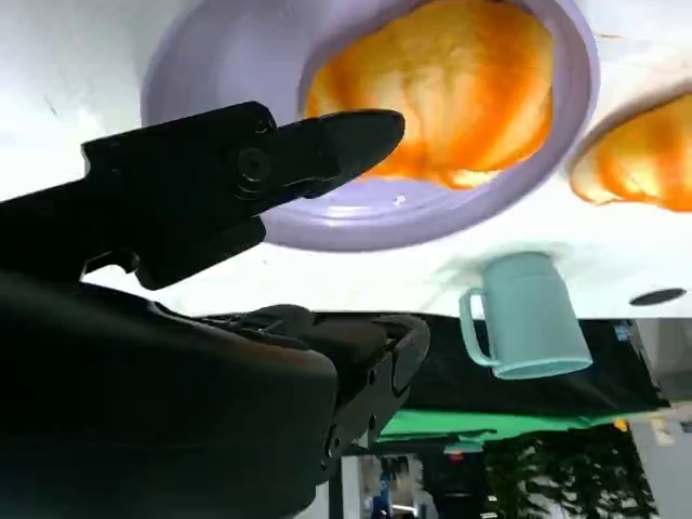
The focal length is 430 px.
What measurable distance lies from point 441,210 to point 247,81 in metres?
0.142

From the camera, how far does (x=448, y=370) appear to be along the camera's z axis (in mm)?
828

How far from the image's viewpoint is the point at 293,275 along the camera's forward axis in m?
0.375

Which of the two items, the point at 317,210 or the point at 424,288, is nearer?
the point at 317,210

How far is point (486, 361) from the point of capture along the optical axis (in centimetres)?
34.9

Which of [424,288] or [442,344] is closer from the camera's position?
[424,288]

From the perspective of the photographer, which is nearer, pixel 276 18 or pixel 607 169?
pixel 276 18

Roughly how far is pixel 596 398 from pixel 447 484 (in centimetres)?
241.1

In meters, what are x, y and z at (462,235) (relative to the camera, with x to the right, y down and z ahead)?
(0.090, -0.022, 0.329)

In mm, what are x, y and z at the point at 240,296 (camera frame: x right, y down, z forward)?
(-102, 32, 409)

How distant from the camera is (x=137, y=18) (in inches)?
6.17

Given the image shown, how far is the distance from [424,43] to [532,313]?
0.862ft

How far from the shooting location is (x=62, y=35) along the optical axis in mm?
160

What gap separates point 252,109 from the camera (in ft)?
0.274

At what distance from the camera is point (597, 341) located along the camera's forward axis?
0.917 metres

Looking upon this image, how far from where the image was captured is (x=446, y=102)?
144 mm

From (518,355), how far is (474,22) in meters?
0.267

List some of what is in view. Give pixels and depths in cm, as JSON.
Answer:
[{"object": "bread", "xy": [638, 162], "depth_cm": 21.3}, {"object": "plate", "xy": [217, 55], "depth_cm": 16.3}]
